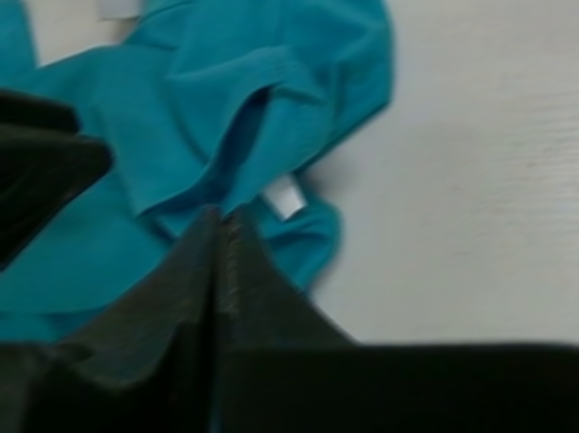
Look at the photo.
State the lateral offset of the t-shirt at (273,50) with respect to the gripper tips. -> right 1.6 cm
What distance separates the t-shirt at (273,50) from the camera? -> 29.9 cm
